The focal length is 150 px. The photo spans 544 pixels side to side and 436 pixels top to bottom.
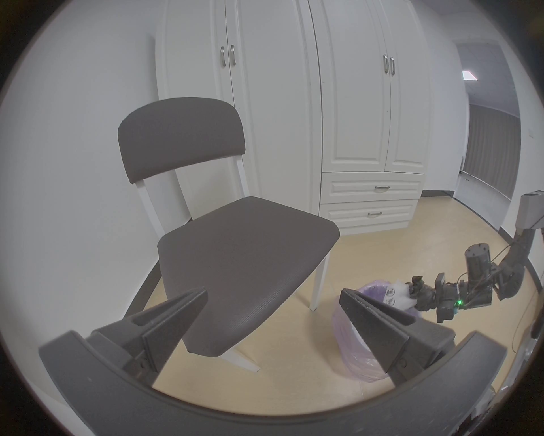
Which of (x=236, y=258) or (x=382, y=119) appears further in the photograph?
(x=382, y=119)

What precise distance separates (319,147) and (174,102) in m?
0.619

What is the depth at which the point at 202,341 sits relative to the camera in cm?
14.7

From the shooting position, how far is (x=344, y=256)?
2.615 feet

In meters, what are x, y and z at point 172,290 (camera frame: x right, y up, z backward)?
(-0.179, -0.129, -0.219)

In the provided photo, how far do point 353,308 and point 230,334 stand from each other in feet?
0.543

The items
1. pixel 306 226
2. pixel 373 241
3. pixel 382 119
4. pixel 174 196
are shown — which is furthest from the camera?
pixel 174 196

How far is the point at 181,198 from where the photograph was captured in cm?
104.9

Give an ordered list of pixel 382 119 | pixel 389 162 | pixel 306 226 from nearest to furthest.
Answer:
1. pixel 306 226
2. pixel 382 119
3. pixel 389 162

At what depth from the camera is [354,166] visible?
692 mm

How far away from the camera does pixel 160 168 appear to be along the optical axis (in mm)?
324

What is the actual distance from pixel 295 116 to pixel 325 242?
1.933 ft

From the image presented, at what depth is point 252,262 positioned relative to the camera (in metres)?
0.265

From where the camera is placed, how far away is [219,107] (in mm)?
385

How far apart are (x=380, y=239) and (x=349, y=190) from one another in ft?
1.457

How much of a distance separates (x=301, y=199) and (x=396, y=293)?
621 mm

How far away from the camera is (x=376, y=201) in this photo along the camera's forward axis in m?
0.796

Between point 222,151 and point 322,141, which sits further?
point 322,141

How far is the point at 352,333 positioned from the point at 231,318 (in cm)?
32.2

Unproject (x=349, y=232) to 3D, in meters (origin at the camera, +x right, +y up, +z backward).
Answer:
(0.539, -0.094, -0.938)

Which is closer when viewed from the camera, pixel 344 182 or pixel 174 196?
pixel 344 182

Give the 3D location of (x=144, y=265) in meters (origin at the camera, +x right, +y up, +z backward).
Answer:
(-0.709, -0.262, -0.647)

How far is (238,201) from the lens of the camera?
50.8 cm
